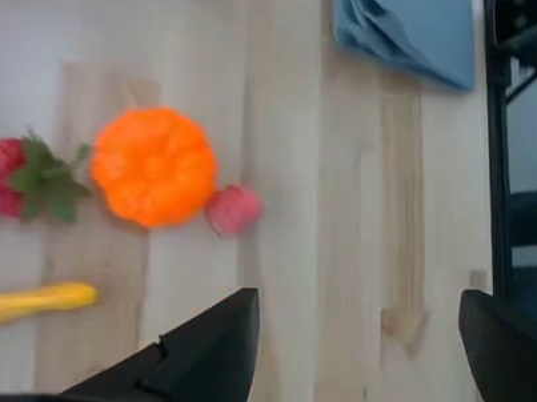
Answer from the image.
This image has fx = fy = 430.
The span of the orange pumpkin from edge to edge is 5.0 centimeters.
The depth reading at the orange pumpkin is 17.7 centimeters.
